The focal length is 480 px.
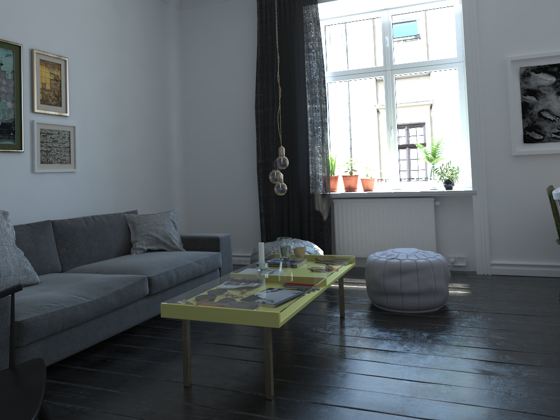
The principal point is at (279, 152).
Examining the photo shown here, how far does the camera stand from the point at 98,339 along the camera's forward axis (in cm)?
268

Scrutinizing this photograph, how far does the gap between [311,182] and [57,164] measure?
93.3 inches

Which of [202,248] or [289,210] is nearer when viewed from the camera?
[202,248]

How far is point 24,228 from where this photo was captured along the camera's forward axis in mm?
3194

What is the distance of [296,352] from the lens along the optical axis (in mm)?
2652

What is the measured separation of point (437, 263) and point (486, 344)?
0.75 m

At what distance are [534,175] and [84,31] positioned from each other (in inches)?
165

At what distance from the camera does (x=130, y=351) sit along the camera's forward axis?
109 inches

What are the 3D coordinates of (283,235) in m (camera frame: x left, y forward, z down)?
(-0.03, 5.01, 0.87)

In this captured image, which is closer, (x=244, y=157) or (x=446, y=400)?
(x=446, y=400)

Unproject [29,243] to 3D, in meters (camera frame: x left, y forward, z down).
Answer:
(1.65, 3.16, 0.60)

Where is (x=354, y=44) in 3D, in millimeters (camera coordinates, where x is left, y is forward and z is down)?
(-840, 5418, -1221)

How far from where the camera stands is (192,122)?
5.62 meters

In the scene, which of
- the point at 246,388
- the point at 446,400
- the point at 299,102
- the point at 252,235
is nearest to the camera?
the point at 446,400

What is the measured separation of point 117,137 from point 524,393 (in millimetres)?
3818

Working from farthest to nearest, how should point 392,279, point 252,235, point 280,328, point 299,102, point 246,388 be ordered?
1. point 252,235
2. point 299,102
3. point 392,279
4. point 280,328
5. point 246,388

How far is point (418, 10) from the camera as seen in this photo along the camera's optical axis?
5.16m

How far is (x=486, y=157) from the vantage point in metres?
4.43

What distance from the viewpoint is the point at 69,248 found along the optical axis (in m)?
3.46

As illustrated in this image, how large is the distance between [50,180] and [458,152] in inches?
152

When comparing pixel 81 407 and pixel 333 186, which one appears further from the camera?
pixel 333 186

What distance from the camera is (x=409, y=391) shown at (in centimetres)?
213

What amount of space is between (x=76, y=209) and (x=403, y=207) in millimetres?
3008
